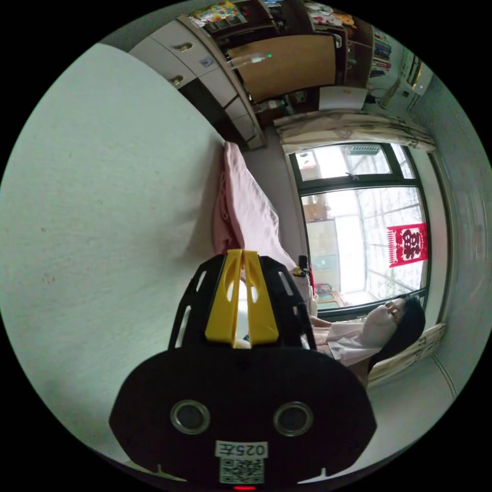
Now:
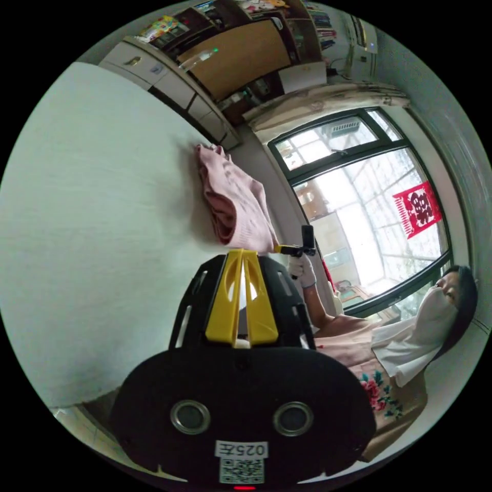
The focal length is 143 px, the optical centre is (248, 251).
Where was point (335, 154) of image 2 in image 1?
[347, 177]
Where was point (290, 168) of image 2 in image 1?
[303, 179]
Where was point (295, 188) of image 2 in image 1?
[303, 198]
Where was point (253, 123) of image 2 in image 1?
[281, 131]
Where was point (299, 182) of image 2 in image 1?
[307, 194]
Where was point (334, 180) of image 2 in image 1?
[340, 198]
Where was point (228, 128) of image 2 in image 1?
[258, 132]
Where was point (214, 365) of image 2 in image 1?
on the gripper
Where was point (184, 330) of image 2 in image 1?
on the gripper
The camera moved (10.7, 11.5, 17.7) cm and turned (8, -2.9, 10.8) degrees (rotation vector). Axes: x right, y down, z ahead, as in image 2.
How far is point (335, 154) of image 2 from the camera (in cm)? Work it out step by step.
Same point in image 1: (347, 177)
Lens distortion: too large to triangulate
Depth: about 98.8 cm
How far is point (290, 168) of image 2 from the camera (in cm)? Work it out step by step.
Same point in image 1: (303, 179)
Lens distortion: too large to triangulate
Depth: about 117.9 cm
